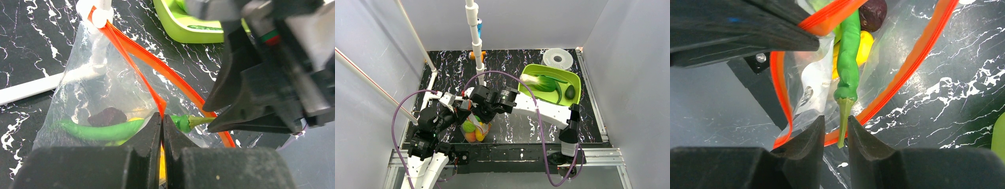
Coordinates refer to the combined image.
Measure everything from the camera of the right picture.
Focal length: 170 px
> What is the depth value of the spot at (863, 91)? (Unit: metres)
0.346 m
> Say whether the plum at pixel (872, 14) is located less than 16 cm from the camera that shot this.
no
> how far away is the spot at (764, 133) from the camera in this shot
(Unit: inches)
15.9 in
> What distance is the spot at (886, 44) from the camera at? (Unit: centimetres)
31.0 cm
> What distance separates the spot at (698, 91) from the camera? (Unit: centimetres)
39.0 cm
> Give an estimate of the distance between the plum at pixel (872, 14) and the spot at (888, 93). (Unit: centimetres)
12.3 cm
